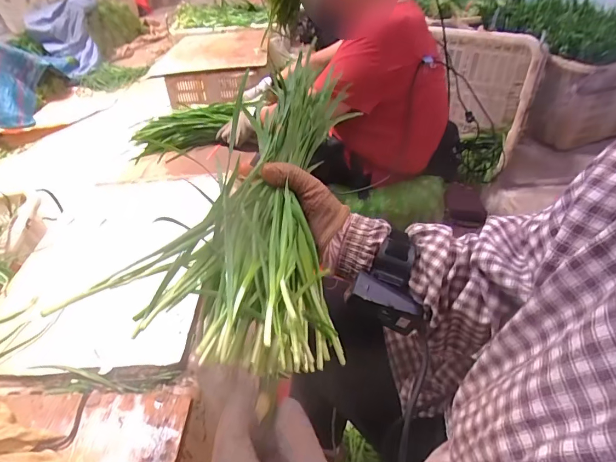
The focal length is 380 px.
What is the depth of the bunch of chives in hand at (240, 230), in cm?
38.6
